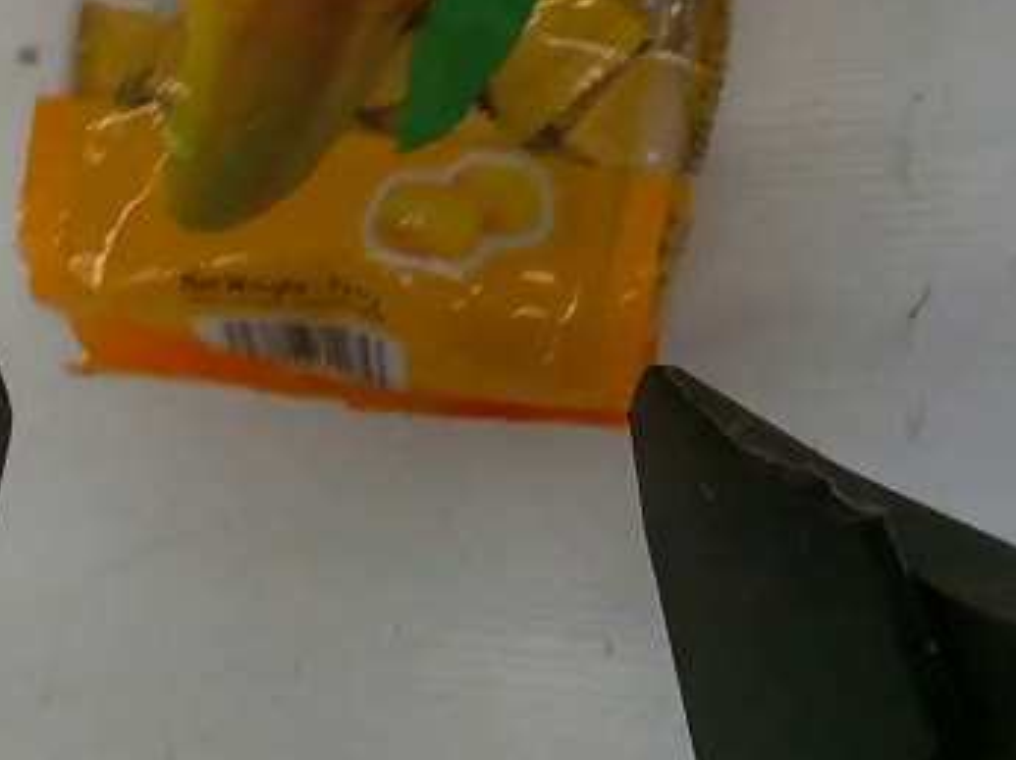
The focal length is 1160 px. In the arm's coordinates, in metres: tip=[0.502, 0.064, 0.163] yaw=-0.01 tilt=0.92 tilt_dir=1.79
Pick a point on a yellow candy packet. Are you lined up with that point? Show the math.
Yellow candy packet: pixel (369, 151)
Where the gripper would land, going straight down: (446, 350)
Gap right in the image ≈ -0.014 m
Gap up in the image ≈ 0.038 m
Image right, in the arm's axes = (cos(yaw), sin(yaw)) = (cos(-0.01), sin(-0.01)) = (1.000, -0.010)
Image up, in the arm's axes = (-sin(yaw), cos(yaw)) = (0.010, 1.000)
Move = gap right · image right + gap up · image up = -0.014 · (1.000, -0.010) + 0.038 · (0.010, 1.000) = (-0.014, 0.038) m
Goal = tip + move = (0.502, 0.064) + (-0.014, 0.038) = (0.488, 0.102) m
Distance to move = √((-0.014)² + 0.038²) = 0.040 m
Lined up (within 0.02 m)? 0.040 ≥ 0.02, so no
